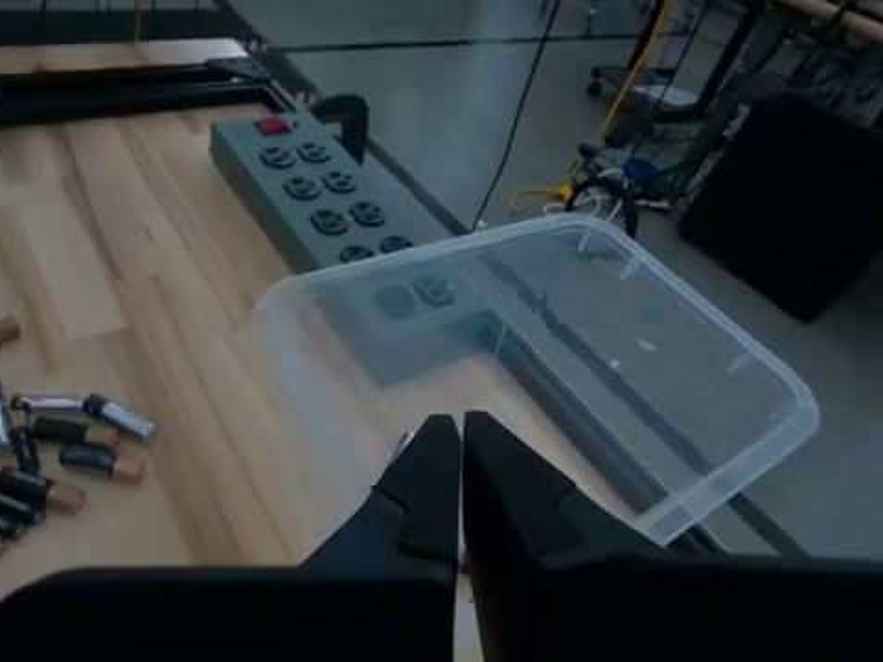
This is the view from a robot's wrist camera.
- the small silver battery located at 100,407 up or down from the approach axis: Down
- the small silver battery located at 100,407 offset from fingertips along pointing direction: 24.3 cm
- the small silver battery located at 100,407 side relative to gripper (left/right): Left
